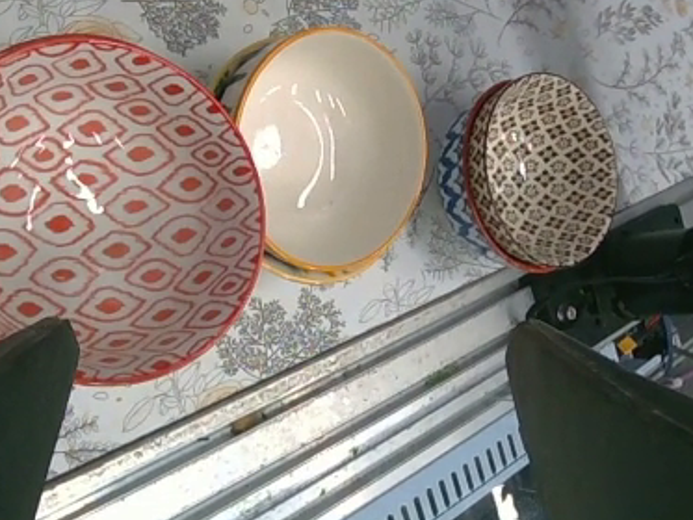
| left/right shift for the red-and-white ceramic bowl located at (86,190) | left: 8.3 centimeters |
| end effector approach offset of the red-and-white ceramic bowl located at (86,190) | 11.8 centimeters |
